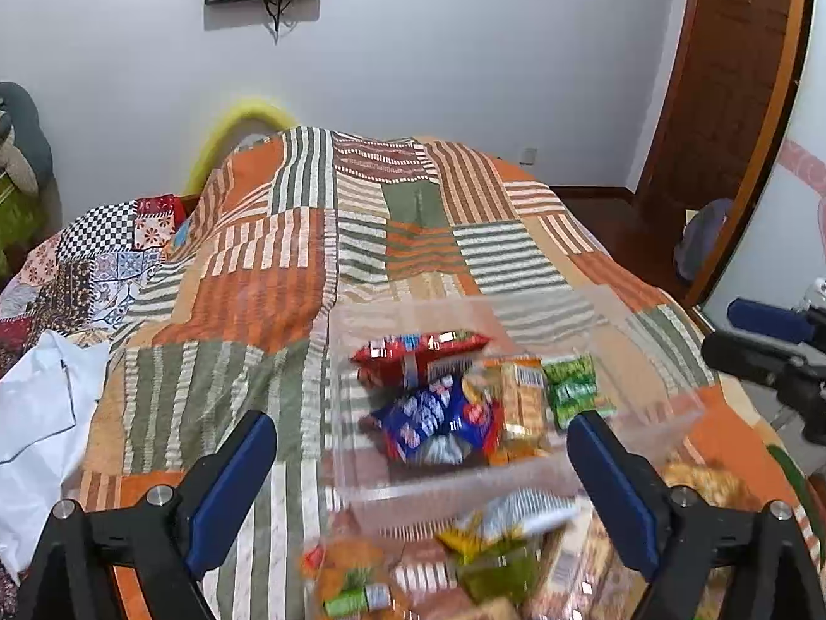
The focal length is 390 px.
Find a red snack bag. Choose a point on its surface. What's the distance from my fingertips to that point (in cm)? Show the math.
Where the fingertips would meet: pixel (423, 409), depth ≈ 13.1 cm
Red snack bag: pixel (410, 359), depth ≈ 24.3 cm
Ahead = object depth - fingertip depth = 24.3 - 13.1 = 11.2 cm
Right of the fingertips ≈ -0.8 cm
Down from the fingertips ≈ -0.2 cm
Straight-line distance = √(ahead² + right² + down²) = √(11.2² + (-0.8)² + (-0.2)²) = 11.2 cm
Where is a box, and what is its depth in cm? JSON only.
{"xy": [385, 494], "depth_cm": 18.4}
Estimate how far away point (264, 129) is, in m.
1.264
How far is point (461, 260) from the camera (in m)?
0.573
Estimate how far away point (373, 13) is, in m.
1.116
